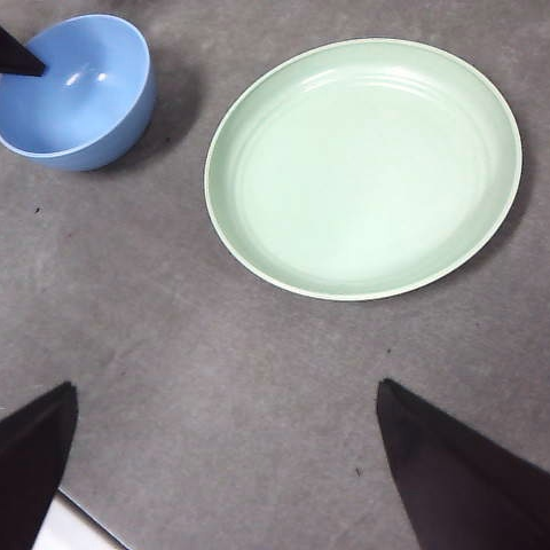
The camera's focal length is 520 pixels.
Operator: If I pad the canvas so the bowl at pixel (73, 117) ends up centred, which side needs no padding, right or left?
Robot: right
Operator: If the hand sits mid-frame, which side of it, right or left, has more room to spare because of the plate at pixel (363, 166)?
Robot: left
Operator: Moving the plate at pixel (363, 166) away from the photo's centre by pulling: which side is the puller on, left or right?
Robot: right
